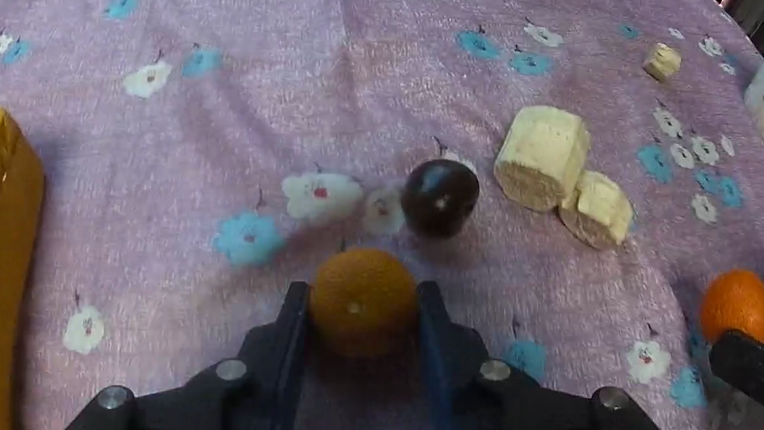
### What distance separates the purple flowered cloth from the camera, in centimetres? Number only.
18.2

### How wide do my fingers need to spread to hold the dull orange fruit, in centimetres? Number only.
2.9

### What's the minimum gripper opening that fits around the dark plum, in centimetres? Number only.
2.5

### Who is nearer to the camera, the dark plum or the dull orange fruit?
dull orange fruit

